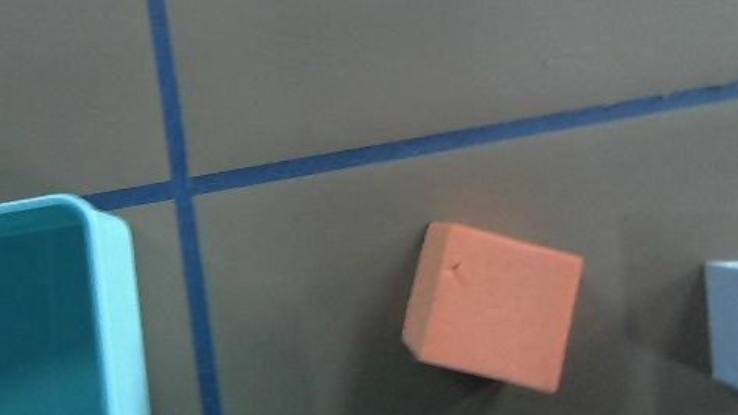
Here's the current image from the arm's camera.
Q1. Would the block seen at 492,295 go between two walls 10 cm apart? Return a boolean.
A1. True

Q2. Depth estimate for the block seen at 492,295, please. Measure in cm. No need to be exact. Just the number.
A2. 29

